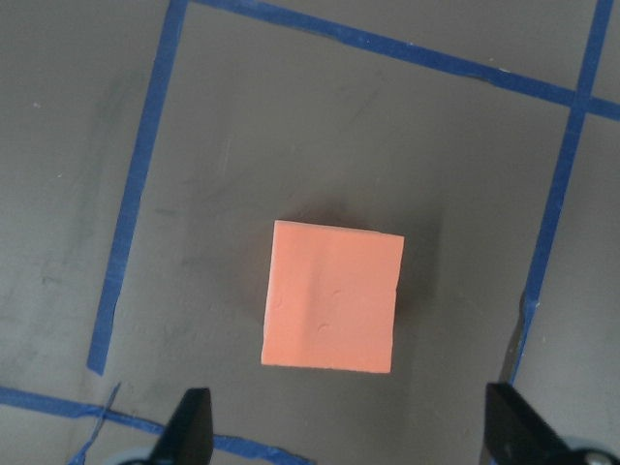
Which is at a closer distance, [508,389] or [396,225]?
[508,389]

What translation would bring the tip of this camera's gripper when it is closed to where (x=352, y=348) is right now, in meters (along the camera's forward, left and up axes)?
(0.040, -0.006, 0.007)

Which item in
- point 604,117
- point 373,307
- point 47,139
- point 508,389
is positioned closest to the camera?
point 508,389

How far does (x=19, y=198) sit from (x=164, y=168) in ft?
0.26

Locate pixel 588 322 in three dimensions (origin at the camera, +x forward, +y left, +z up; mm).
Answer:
(271, -168, -53)

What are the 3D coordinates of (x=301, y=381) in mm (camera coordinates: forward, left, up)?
(261, 6, -85)

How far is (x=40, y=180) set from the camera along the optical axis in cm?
24.2

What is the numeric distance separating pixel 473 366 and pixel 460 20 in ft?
0.66

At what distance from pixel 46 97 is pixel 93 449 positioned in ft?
0.64

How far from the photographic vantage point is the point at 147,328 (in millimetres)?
252

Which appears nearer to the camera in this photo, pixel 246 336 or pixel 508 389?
pixel 508 389

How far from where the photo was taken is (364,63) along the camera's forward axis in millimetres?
250

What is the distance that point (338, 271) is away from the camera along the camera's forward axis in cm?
19.8

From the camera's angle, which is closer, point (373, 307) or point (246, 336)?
point (373, 307)

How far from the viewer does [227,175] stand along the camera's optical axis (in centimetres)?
24.9

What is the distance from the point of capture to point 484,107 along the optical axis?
25.6 cm

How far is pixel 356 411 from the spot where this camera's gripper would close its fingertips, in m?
0.12

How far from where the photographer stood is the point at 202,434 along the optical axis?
134 millimetres

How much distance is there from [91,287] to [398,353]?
0.18 m

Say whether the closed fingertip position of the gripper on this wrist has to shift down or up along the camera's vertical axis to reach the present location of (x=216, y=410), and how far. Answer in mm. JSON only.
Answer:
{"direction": "down", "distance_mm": 44}

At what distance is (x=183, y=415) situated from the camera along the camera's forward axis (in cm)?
12.6

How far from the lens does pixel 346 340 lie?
20.0 centimetres

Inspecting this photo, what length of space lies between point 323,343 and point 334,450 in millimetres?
104

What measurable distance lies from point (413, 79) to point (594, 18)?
0.370 ft

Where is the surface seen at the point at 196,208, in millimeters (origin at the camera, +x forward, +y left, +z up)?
(249, 64, 14)

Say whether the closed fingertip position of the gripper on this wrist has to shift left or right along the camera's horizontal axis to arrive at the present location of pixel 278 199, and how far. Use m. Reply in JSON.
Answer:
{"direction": "left", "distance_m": 0.031}

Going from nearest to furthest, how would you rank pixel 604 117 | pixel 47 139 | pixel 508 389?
pixel 508 389 → pixel 47 139 → pixel 604 117
